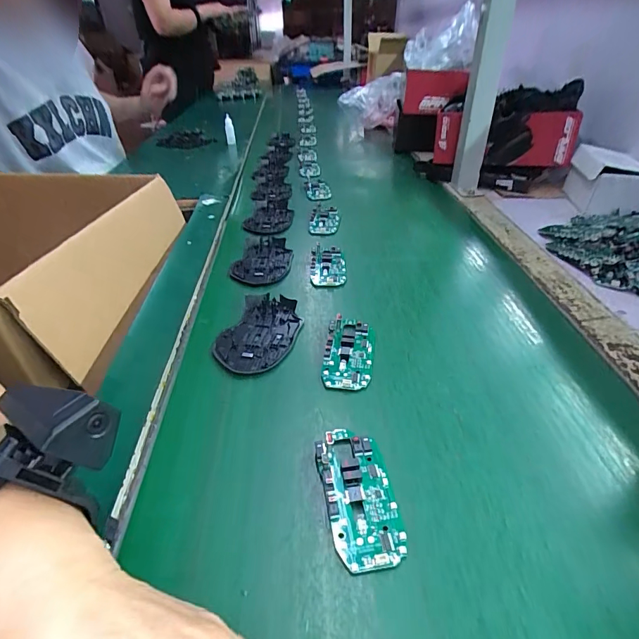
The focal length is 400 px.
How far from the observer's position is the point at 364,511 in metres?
0.264

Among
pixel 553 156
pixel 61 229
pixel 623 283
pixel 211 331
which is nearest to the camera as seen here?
pixel 211 331

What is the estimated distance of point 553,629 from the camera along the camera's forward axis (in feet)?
0.708

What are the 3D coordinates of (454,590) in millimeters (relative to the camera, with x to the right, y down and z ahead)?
(76, 153, 229)

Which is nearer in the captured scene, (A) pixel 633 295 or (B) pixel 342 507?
(B) pixel 342 507

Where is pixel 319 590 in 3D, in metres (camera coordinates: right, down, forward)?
(0.000, 0.155, 0.231)

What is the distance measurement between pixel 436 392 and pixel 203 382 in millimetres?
206

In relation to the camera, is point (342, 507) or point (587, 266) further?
point (587, 266)

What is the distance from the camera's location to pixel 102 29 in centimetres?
138.2

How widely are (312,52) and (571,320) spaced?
27.83 inches

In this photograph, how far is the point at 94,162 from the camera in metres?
0.724

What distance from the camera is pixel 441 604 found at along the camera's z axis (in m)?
0.223

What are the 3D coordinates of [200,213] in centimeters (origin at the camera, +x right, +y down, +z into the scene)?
(-17.8, -15.8, 60.5)

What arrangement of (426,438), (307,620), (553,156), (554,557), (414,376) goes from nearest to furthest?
(307,620) < (554,557) < (426,438) < (414,376) < (553,156)

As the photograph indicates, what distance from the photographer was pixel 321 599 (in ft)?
0.747

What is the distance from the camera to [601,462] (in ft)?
0.954

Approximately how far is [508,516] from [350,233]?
1.367 ft

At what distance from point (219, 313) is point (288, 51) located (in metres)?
0.665

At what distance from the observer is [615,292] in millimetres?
455

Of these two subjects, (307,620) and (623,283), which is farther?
(623,283)

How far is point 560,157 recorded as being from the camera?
665 mm

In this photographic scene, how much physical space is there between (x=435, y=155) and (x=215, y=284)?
489mm

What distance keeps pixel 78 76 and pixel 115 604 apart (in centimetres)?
79.4
